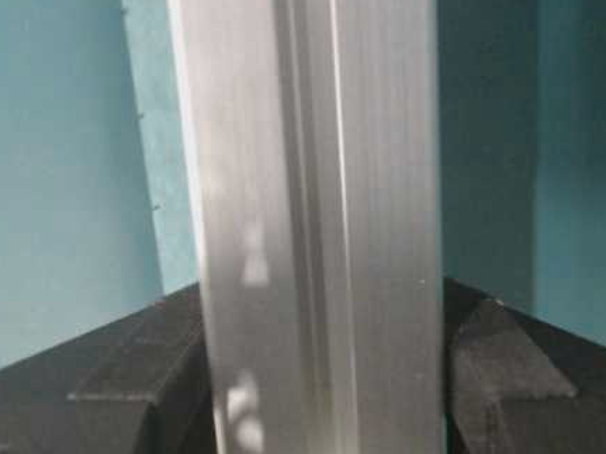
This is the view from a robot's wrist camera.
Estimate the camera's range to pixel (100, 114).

17.9 centimeters.

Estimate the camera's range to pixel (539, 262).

18.8 centimeters.

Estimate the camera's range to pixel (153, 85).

17.6 centimeters.

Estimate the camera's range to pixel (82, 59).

17.5 centimeters.

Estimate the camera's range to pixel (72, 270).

18.9 centimeters.

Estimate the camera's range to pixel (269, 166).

10.2 centimeters.

